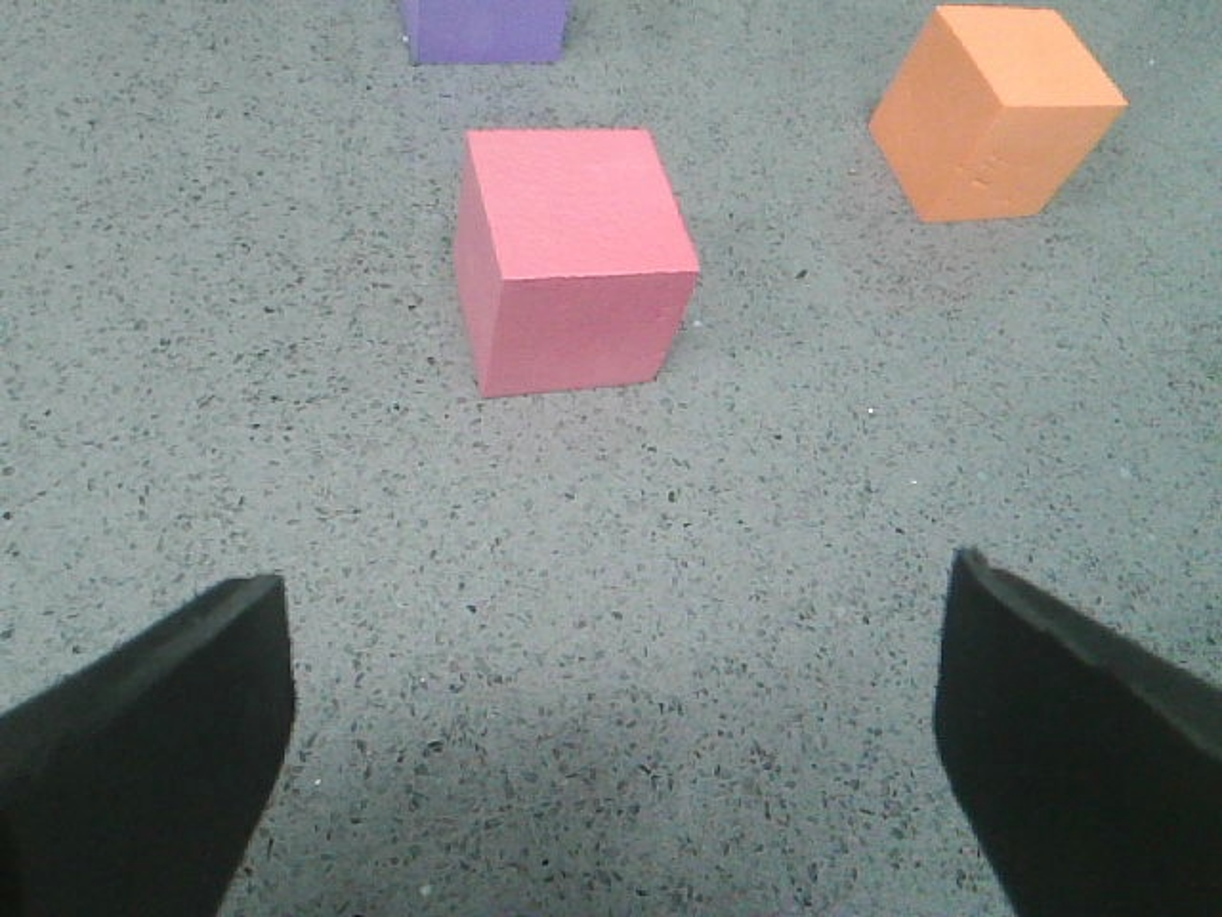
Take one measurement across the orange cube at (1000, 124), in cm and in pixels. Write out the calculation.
Real span ≈ 8.4 cm
Endpoints: (909, 50), (1067, 179)
Apparent span = √((1067 − 909)² + (179 − 50)²) = 204 px
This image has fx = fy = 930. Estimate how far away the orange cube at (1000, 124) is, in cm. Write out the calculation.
Distance from the camera = focal length × real span / apparent span = 930 × 8.4 / 204 = 38.3 cm
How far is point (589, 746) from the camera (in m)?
0.248
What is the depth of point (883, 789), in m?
0.257
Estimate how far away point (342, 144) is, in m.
0.348
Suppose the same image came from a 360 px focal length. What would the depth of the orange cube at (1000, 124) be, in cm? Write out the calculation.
Distance from the camera = focal length × real span / apparent span = 360 × 8.4 / 204 = 14.8 cm
